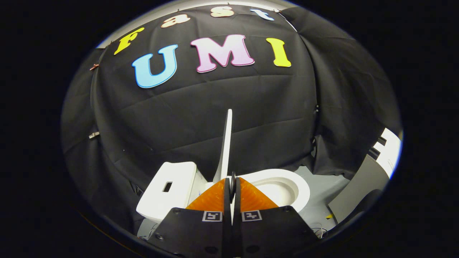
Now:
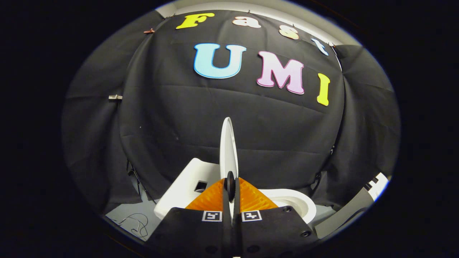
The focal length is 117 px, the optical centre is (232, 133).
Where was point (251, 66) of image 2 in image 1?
[187, 59]
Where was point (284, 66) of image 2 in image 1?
[222, 45]
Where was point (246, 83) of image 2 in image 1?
[188, 76]
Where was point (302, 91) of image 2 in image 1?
[251, 61]
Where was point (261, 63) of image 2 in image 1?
[196, 51]
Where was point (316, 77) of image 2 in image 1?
[265, 43]
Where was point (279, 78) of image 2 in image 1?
[220, 57]
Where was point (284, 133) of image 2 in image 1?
[249, 109]
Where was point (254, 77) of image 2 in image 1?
[193, 68]
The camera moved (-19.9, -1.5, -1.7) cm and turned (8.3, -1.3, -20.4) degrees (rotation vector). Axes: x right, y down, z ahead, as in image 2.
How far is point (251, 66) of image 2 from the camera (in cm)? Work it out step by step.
In image 1: (187, 59)
Lens distortion: too large to triangulate
Estimated depth ~ 61.4 cm
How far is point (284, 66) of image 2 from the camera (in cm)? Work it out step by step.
In image 1: (222, 45)
Lens distortion: too large to triangulate
Estimated depth ~ 62.7 cm
